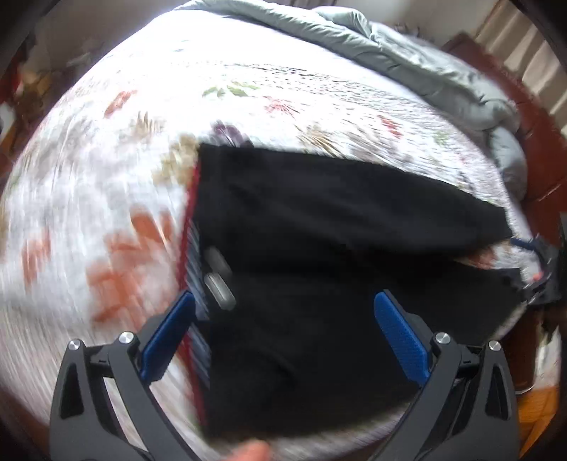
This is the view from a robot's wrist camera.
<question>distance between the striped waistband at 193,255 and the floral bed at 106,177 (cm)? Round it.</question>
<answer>18 cm.</answer>
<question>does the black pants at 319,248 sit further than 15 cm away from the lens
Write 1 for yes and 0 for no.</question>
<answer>1</answer>
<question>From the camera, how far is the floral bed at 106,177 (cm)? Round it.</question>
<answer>22 cm.</answer>
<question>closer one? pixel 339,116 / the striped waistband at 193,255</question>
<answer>The striped waistband at 193,255.</answer>
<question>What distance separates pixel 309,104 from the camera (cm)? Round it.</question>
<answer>39 cm.</answer>
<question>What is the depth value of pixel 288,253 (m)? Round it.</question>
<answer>0.22 m.</answer>
